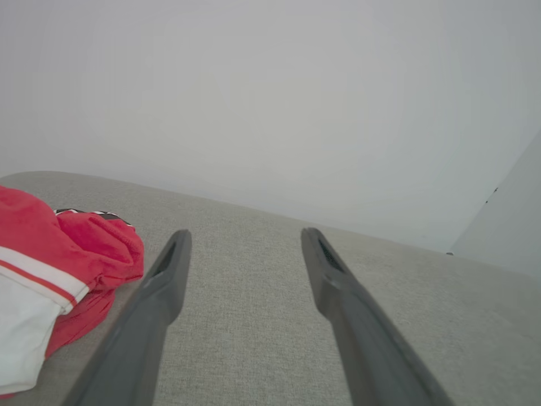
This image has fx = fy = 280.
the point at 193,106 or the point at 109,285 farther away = The point at 193,106
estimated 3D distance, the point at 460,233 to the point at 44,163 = 1.038 m
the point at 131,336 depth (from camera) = 0.062 m
